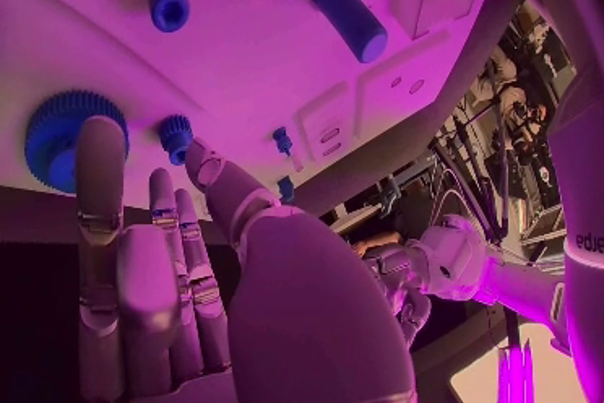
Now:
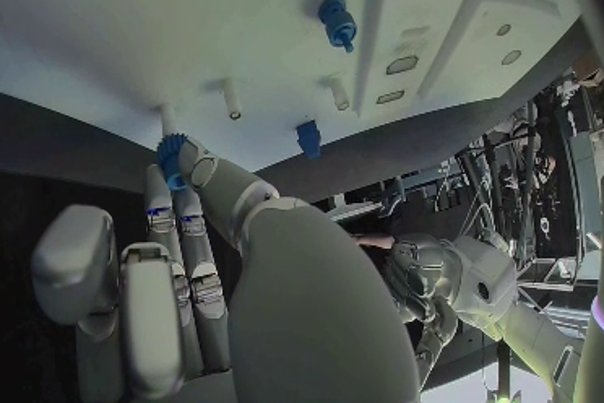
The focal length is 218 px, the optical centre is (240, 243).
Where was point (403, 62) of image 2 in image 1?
[331, 133]
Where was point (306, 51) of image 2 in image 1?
[270, 151]
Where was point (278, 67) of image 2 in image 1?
[257, 163]
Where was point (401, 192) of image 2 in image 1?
[396, 189]
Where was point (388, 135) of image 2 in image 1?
[350, 162]
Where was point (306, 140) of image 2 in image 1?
[283, 191]
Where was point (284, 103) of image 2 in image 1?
[265, 175]
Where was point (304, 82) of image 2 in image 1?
[274, 163]
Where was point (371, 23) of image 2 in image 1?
[302, 128]
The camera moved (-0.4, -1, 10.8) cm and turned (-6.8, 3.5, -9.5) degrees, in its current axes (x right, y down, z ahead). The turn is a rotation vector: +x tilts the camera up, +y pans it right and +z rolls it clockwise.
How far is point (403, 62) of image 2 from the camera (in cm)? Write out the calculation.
In image 1: (331, 133)
Lens distortion: too large to triangulate
Depth: about 10.0 cm
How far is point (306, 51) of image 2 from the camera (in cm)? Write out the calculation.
In image 1: (270, 151)
Lens distortion: too large to triangulate
Depth: about 10.2 cm
